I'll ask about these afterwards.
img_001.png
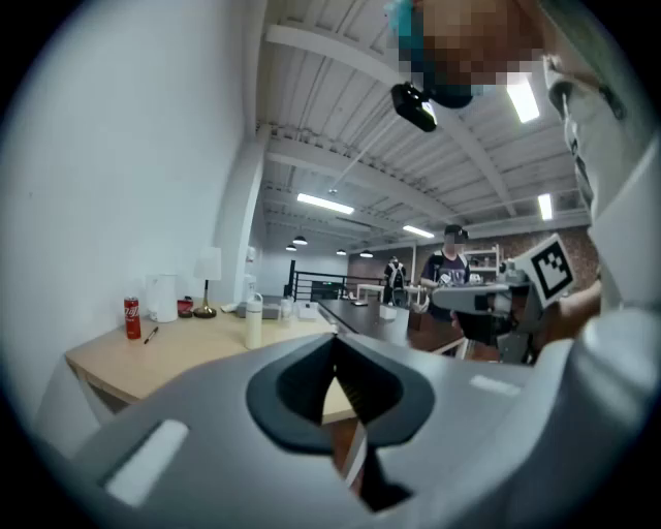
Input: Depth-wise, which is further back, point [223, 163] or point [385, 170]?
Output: That would be point [385, 170].
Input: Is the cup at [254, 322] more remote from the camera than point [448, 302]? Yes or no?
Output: yes
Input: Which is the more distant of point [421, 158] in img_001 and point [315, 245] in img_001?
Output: Looks like point [315, 245] in img_001.
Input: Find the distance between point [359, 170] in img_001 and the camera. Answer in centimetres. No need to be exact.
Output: It's 237 cm away.
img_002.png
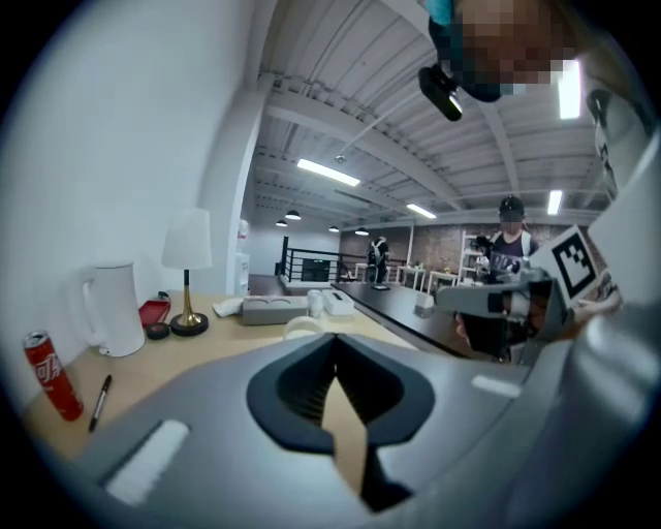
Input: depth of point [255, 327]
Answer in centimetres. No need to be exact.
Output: I'd say 49 cm.
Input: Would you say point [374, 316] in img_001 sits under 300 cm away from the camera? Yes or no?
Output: yes
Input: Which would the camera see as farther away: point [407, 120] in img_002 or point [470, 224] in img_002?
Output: It would be point [470, 224] in img_002.
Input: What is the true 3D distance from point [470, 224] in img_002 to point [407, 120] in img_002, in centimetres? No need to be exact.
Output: They're about 350 cm apart.
